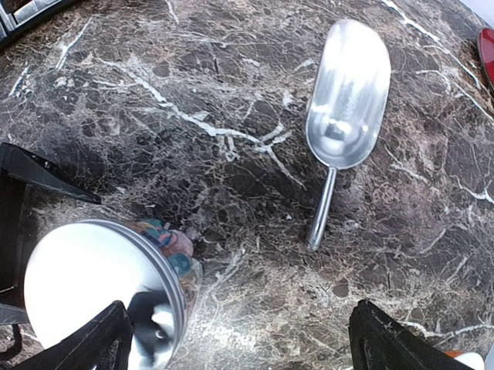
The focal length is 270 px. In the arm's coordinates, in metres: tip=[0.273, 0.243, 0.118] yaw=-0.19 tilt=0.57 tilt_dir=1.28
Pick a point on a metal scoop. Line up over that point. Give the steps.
Metal scoop: pixel (345, 113)
Going straight down, the gripper lands at: (232, 267)
Offset right in the picture ≈ 0.082 m
Offset up in the picture ≈ 0.115 m
Picture right, in the arm's axes = (cos(yaw), sin(yaw)) = (cos(-0.19), sin(-0.19)) = (0.982, -0.189)
Picture up, in the arm's axes = (-sin(yaw), cos(yaw)) = (0.189, 0.982)
Move = offset right * picture right + offset up * picture up = 0.082 * (0.982, -0.189) + 0.115 * (0.189, 0.982) = (0.102, 0.097) m
New position = tip + move = (0.273, 0.243) + (0.102, 0.097) = (0.375, 0.340) m
Length of the move = sqrt(0.102^2 + 0.097^2) = 0.141 m
Already lined up (within 0.02 m)? 0.141 >= 0.02, so no
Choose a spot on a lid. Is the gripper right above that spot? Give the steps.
Lid: pixel (91, 264)
Going straight down, the gripper lands at: (232, 267)
Offset right in the picture ≈ -0.065 m
Offset up in the picture ≈ 0.019 m
Picture right, in the arm's axes = (cos(yaw), sin(yaw)) = (cos(-0.19), sin(-0.19)) = (0.982, -0.189)
Picture up, in the arm's axes = (-sin(yaw), cos(yaw)) = (0.189, 0.982)
Move = offset right * picture right + offset up * picture up = -0.065 * (0.982, -0.189) + 0.019 * (0.189, 0.982) = (-0.060, 0.031) m
New position = tip + move = (0.273, 0.243) + (-0.060, 0.031) = (0.213, 0.274) m
Length of the move = sqrt((-0.060)^2 + 0.031^2) = 0.068 m
Lined up (within 0.02 m)? 0.068 >= 0.02, so no
